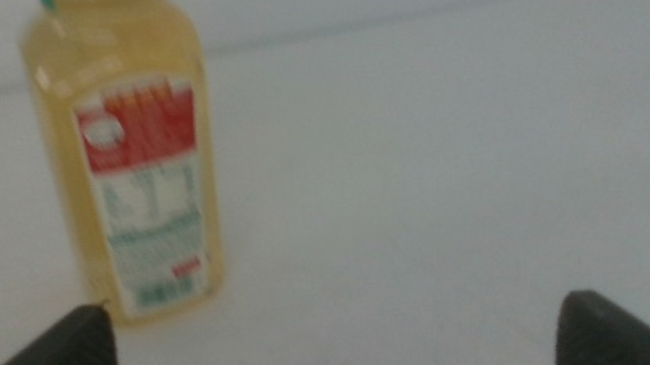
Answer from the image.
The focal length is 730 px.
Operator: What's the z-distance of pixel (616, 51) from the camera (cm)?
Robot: 55.5
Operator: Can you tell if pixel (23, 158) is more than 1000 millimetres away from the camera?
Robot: No.
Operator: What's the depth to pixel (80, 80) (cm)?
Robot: 23.9
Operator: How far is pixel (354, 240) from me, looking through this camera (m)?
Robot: 0.379
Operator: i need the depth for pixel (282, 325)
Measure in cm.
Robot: 33.4
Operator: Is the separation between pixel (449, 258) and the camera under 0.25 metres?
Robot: No.
